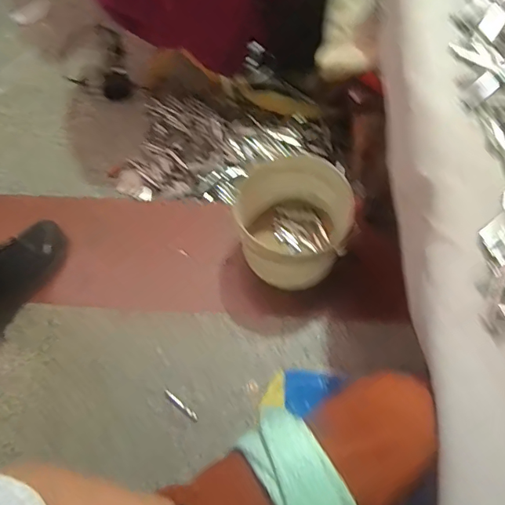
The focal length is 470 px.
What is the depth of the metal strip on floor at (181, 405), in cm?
90.9
